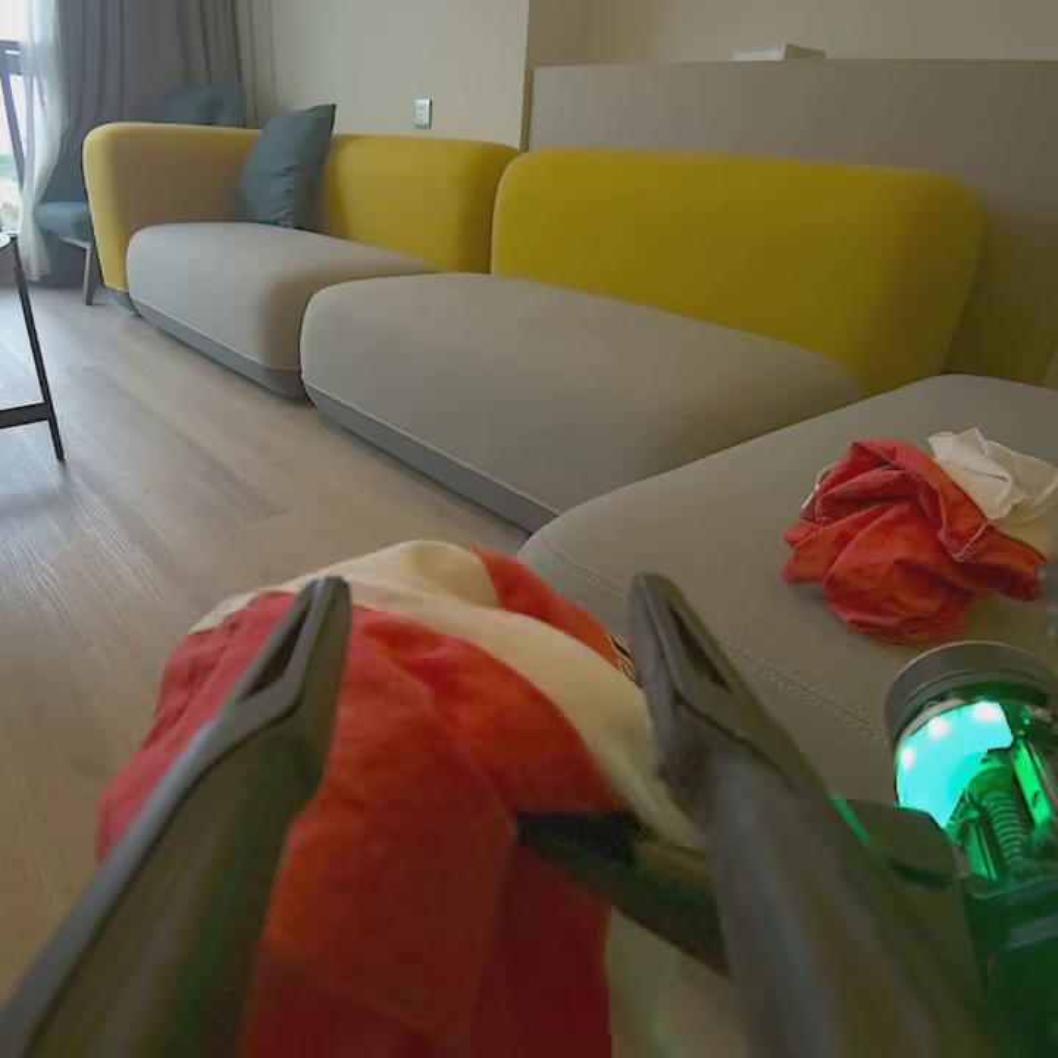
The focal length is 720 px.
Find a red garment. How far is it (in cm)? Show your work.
Location: (900, 545)
Endpoints: (817, 483), (966, 612)
Size in pixels = √((966 - 817)² + (612 - 483)²) = 197 px
Real size ≈ 13.3 cm
Distance = focal length · real size / size in pixels = 720 · 13.3 / 197 = 48.6 cm
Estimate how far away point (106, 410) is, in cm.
174.0
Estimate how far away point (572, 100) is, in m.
1.939
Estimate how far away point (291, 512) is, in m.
1.362
